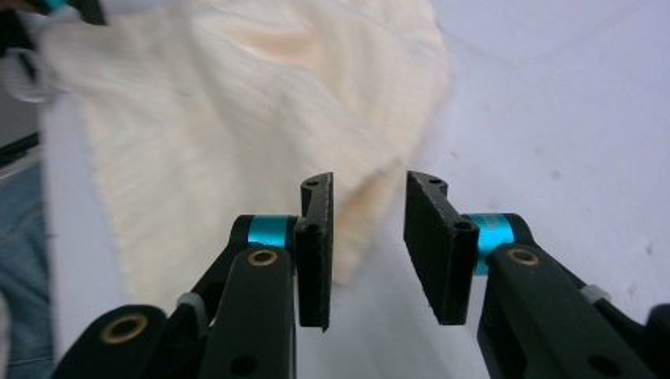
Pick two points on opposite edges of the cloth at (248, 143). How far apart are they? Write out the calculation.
True size ≈ 20.0 cm
Edge pixels: (94, 167), (430, 117)
Apparent size = √((430 - 94)² + (167 - 117)²) = 340 px
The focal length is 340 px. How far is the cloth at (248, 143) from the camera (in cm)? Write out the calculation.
Depth = focal length × true size / apparent size = 340 × 20.0 / 340 = 20.0 cm
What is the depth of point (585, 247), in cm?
13.1
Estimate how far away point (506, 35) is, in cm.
20.7
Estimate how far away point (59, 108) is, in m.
0.25
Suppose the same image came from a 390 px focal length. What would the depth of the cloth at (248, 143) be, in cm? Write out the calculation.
Depth = focal length × true size / apparent size = 390 × 20.0 / 340 = 22.9 cm
